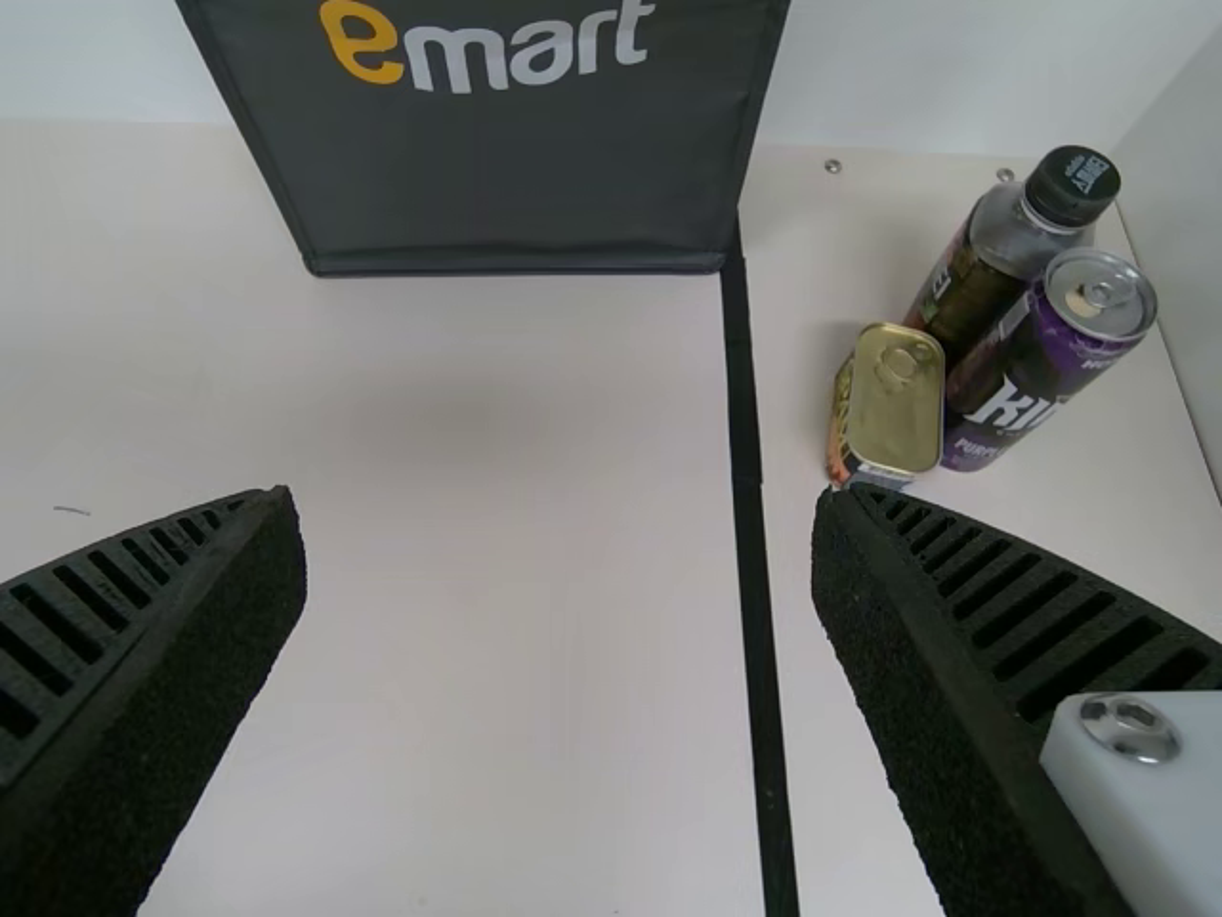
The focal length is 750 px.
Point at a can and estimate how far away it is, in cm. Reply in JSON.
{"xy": [1093, 306], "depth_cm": 35.5}
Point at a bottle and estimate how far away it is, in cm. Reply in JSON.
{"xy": [1041, 218], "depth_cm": 38.4}
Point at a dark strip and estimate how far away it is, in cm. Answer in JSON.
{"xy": [736, 310], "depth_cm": 52.6}
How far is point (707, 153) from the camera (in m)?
0.433
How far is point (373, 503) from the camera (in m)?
0.453
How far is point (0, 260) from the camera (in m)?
0.514
